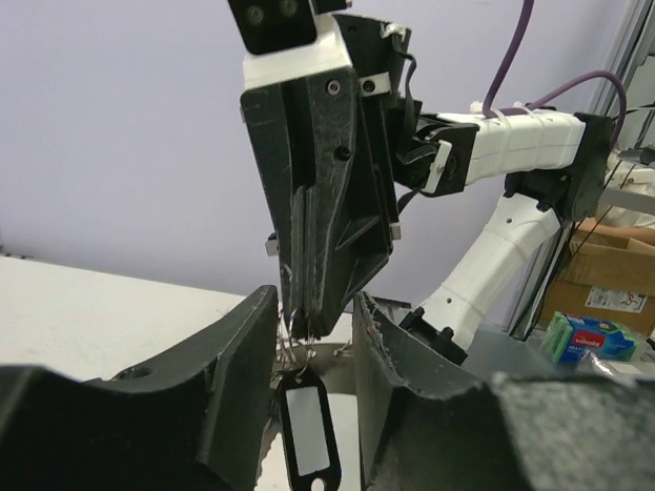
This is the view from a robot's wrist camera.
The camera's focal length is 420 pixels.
The camera depth at point 336,43 is 21.7 centimeters.
Between point 588,284 and point 336,43, the distance is 85.0 centimeters.
Comparing point 34,380 and point 605,273, the more distant object is point 605,273.
The distance of point 367,195 from point 611,304 is about 89.8 centimeters.
The straight-line distance between point 605,273 and point 433,155 is 73.2 centimeters.
Point 611,304 appears at a camera distance of 87.1 centimeters.
Relative to the camera, point 433,155 sits at a depth of 31.3 centimeters.
Along the camera's viewing axis, point 367,195 is 20.8 centimeters out.
